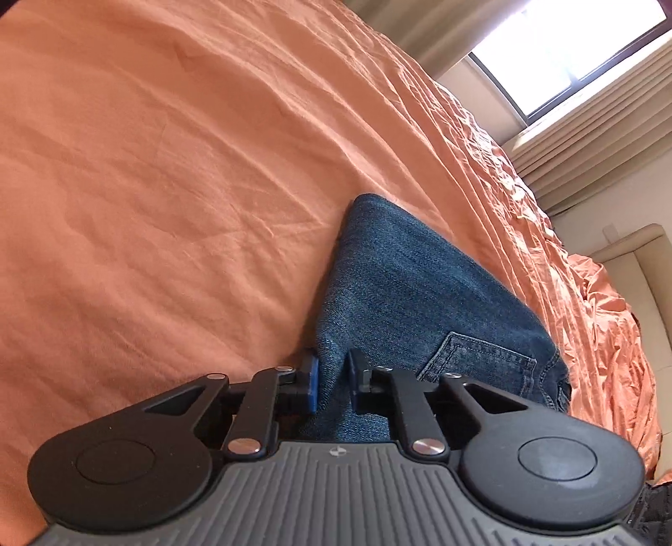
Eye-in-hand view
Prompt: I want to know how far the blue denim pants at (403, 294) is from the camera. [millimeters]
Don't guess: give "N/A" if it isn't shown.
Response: 184 mm from the camera.

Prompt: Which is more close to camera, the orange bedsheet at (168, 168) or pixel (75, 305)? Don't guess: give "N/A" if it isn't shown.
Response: Pixel (75, 305) is the nearer one.

